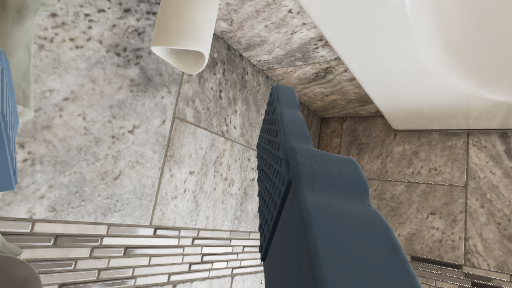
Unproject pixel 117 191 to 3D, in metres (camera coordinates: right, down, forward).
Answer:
(-0.204, 0.070, 0.476)

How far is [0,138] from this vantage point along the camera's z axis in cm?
8.5

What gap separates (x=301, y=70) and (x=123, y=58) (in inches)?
16.06

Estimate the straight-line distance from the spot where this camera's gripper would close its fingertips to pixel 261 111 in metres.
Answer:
0.641

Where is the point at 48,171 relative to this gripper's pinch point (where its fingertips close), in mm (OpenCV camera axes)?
(-260, 46, 255)

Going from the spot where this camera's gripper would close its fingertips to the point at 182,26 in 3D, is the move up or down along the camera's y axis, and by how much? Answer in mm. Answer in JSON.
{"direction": "up", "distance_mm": 132}

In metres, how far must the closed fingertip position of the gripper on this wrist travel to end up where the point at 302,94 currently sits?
0.774

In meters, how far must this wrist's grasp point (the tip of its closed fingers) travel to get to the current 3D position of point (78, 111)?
0.372

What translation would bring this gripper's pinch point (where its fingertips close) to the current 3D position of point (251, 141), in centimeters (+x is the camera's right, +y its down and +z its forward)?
(-1.3, 0.7, 60.6)

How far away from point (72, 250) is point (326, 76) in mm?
607

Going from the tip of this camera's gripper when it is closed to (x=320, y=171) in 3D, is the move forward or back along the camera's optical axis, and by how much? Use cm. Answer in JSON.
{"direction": "back", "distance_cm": 6.4}

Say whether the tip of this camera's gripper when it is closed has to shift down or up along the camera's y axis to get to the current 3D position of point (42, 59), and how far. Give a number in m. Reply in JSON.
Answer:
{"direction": "up", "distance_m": 0.090}

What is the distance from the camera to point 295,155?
0.277 ft

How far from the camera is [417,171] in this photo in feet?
2.863

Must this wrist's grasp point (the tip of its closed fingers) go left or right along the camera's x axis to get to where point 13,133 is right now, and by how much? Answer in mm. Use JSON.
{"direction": "left", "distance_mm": 82}

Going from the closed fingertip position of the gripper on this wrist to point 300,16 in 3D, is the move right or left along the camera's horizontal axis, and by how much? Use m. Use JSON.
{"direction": "right", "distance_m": 0.073}

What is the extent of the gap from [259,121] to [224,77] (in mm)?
155

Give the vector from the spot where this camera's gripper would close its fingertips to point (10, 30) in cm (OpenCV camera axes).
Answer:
(-19.2, -7.5, 10.5)

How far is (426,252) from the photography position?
0.815m

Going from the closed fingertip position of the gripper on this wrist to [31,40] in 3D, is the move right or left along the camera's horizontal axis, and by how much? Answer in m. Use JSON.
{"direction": "left", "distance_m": 0.188}
